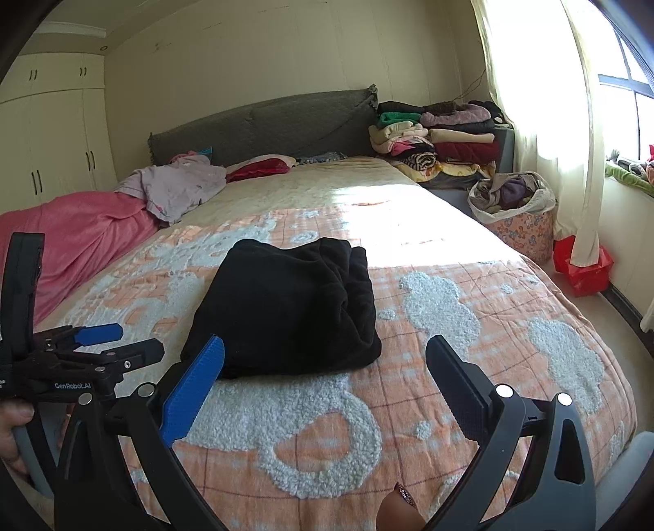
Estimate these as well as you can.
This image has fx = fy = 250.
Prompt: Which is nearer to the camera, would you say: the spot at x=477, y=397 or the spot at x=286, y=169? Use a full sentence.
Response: Checking the spot at x=477, y=397 against the spot at x=286, y=169, the one with less depth is the spot at x=477, y=397.

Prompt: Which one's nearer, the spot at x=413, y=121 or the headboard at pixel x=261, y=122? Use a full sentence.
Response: For the spot at x=413, y=121 versus the headboard at pixel x=261, y=122, closer to the camera is the spot at x=413, y=121.

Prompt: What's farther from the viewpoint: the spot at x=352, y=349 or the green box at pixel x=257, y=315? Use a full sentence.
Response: I don't see any green box in this image.

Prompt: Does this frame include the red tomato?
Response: No

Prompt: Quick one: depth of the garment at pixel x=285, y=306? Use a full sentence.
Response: The distance between the lens and the garment at pixel x=285, y=306 is 9.8 in.

